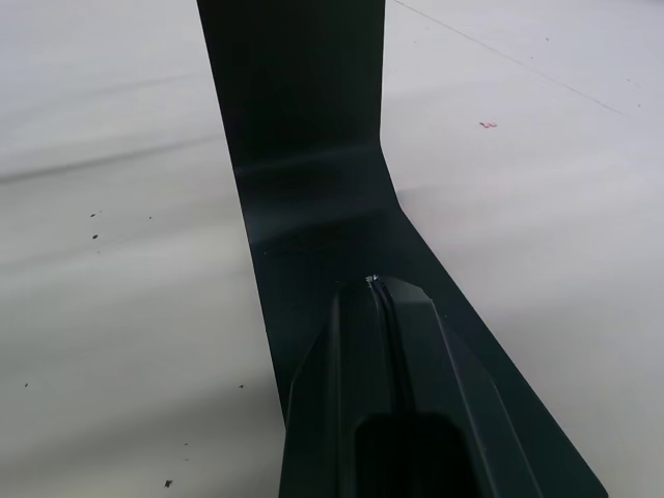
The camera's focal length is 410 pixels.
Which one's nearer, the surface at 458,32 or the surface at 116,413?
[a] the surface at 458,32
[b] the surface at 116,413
b
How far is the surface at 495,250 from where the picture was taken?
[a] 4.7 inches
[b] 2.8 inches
a
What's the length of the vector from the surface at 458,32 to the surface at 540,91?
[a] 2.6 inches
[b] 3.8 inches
b
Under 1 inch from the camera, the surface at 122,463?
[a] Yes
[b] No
b
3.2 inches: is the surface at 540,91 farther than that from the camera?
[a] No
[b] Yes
b
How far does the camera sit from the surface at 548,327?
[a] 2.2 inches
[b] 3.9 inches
b
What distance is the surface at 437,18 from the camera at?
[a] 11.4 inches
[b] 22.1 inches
a
